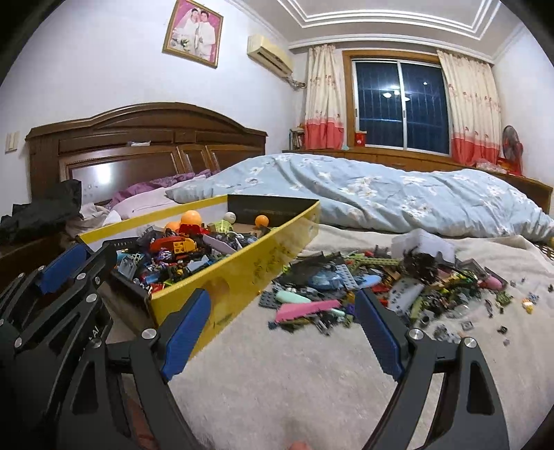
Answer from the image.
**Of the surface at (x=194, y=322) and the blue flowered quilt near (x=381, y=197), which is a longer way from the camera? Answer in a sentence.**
The blue flowered quilt near (x=381, y=197) is deeper.

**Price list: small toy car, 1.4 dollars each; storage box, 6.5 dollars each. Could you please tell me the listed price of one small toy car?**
The listed price of one small toy car is 1.4 dollars.

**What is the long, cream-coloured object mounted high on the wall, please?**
An air conditioner

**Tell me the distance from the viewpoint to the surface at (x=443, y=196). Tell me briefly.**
0.577 m from the camera.

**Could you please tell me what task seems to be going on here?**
Small toys and parts seem to be being sorted between a pile on the bed and an open box.

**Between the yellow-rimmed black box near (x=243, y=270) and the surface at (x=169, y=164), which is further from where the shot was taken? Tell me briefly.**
The surface at (x=169, y=164), I'd say.

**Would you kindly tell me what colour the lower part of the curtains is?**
The lower part of the curtains is red.

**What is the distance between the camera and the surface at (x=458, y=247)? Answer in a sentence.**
I'd estimate 0.415 m.

